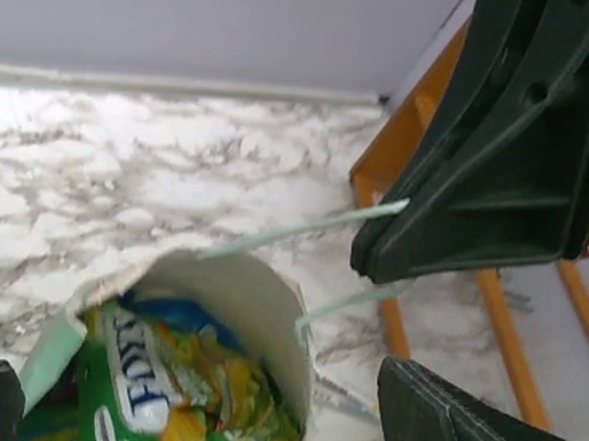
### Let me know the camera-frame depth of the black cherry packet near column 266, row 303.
Black cherry packet not visible

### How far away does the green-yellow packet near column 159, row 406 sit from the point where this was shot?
About 30.0 cm

